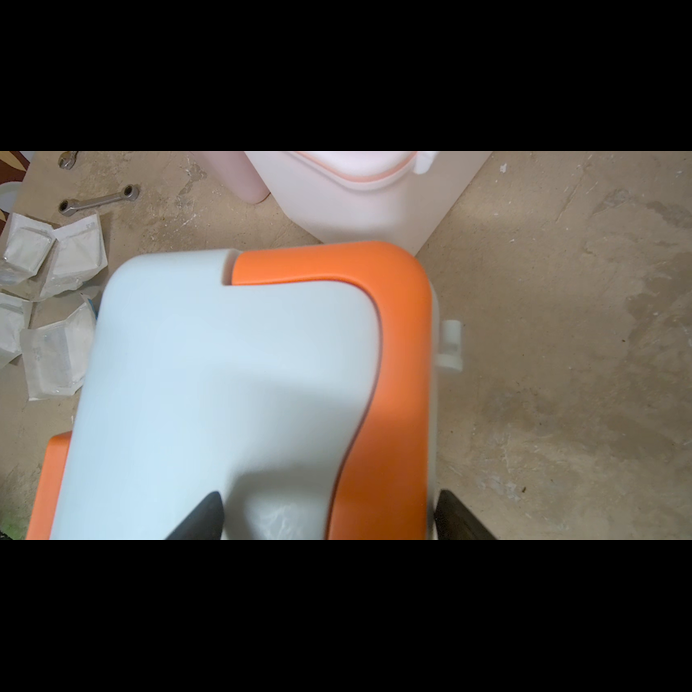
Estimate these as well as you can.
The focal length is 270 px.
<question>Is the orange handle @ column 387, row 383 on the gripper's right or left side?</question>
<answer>right</answer>
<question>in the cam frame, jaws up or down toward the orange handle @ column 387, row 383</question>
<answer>up</answer>
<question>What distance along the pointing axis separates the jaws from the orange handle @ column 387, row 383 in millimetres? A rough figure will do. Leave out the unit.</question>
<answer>12</answer>
